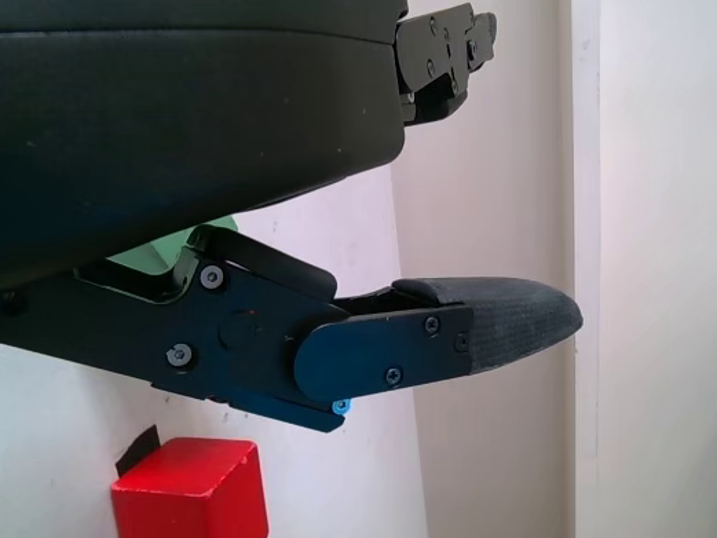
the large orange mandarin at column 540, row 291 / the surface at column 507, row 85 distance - no large orange mandarin in this image
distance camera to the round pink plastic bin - round pink plastic bin not found
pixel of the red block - column 187, row 516
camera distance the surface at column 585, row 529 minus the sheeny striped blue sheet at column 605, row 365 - no sheeny striped blue sheet visible
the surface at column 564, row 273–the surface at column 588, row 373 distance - 11.8 cm
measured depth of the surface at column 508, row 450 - 70.7 cm
